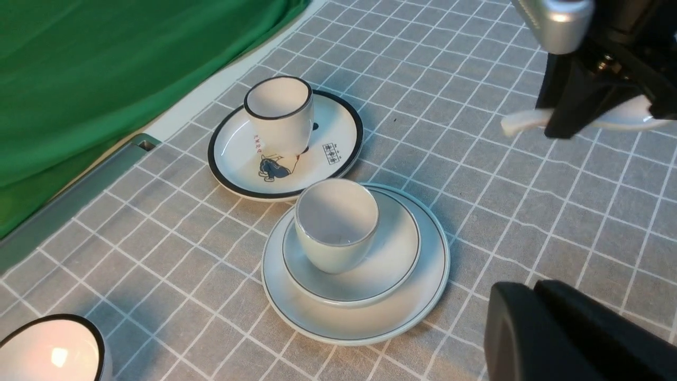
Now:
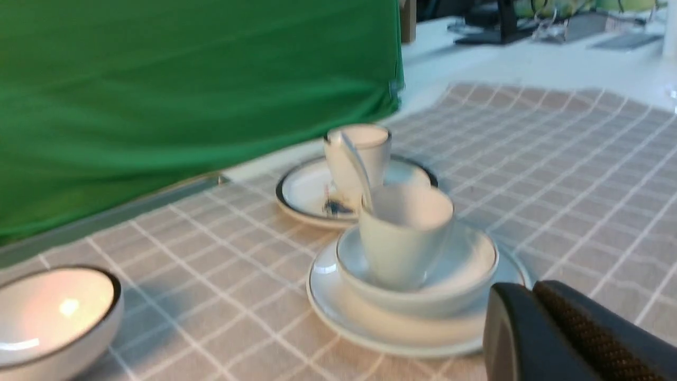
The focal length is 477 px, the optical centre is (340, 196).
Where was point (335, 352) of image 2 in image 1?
[298, 343]
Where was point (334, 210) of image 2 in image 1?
[270, 173]
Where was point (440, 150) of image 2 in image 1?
[359, 64]
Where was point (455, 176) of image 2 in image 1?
[379, 104]
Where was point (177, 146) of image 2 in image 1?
[90, 120]
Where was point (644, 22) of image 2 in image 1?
out of view
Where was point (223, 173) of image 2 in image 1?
[147, 133]
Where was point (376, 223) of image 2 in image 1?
[315, 242]
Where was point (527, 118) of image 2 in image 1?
[445, 0]
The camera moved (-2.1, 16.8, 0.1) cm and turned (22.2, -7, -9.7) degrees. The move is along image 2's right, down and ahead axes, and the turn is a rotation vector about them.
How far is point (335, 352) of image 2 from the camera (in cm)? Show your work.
In image 1: (298, 343)
Lens distortion: small
Corrected for the turn = (298, 343) rotated by (-22.2, 7, 9.7) degrees = (306, 577)
Parallax in y = 577 − 352 = 225 px
Pixels from centre = 577 − 196 = 381 px
Depth = (focal length × move down − pixels from centre × move ahead) / parallax = (477 × 16.8 − 381 × 0.1) / 225 = (8013.6 − 38.1) / 225 = 7975.5 / 225 = 35.4 cm
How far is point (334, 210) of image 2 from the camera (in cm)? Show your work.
In image 1: (270, 173)
Lens distortion: small
Corrected for the turn = (270, 173) rotated by (-22.2, 7, 9.7) degrees = (316, 356)
Parallax in y = 356 − 210 = 146 px
Pixels from centre = 356 − 196 = 160 px
Depth = (focal length × move down − pixels from centre × move ahead) / parallax = (477 × 16.8 − 160 × 0.1) / 146 = (8013.6 − 16) / 146 = 7997.6 / 146 = 54.8 cm
